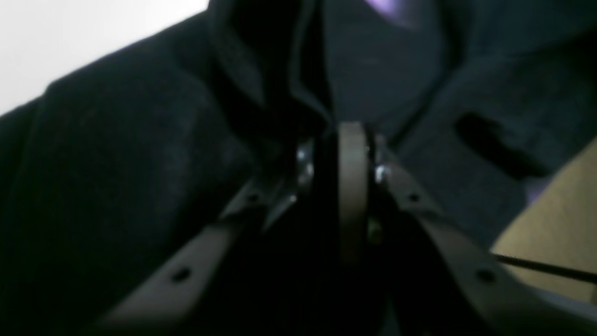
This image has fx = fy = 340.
For my depth test, please say which of pixel (26, 37) and pixel (578, 35) is the farther object. pixel (578, 35)
how far away is pixel (70, 102) from the camera in this shot
Roughly is fine. 123 mm
distance camera pixel (86, 149)
Roughly is fine. 122 mm
What is the distance between pixel (70, 102) and pixel (26, 37), measured point to point? Roughly is fine. 41 mm
Camera distance of pixel (424, 64)? Roughly is fine. 168 mm
